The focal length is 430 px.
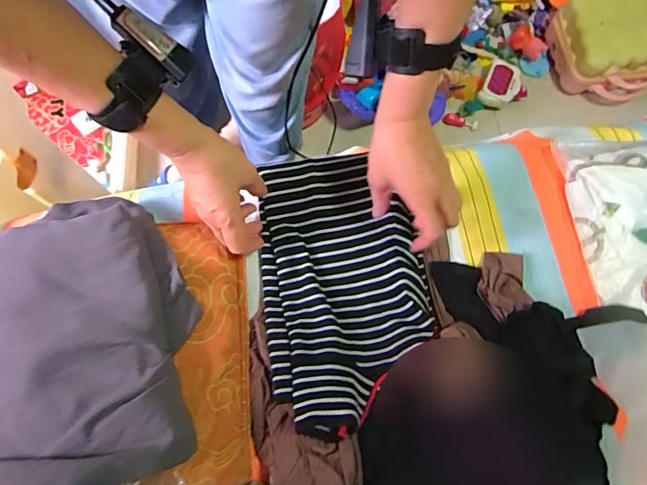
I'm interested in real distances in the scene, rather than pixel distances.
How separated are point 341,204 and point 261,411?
257 millimetres

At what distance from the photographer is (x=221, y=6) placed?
55.2cm

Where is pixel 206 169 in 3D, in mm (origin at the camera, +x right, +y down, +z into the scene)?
(-110, -68, 408)

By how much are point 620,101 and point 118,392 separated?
1425 millimetres

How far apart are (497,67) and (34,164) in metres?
1.136

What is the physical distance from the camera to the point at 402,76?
39.0 centimetres

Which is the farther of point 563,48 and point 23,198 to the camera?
point 563,48

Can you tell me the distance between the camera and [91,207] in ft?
1.643

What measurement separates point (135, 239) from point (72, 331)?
112mm

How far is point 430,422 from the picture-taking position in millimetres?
452

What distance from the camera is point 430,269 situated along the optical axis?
21.20 inches

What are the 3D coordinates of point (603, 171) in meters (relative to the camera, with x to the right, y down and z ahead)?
(0.358, -0.091, 0.558)

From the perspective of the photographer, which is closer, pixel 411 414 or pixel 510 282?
pixel 411 414

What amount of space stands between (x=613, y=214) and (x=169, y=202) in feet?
1.856

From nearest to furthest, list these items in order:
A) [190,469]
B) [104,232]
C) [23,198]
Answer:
[190,469] < [104,232] < [23,198]

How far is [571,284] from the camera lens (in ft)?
1.794

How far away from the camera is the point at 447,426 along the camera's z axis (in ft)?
1.481

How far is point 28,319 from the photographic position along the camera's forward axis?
41.6 cm

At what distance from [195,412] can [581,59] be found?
4.260ft

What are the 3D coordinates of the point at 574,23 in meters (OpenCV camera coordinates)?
(0.675, -0.586, 1.191)

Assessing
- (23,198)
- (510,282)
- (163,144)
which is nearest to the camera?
(163,144)

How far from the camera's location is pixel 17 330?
414mm

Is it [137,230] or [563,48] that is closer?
[137,230]
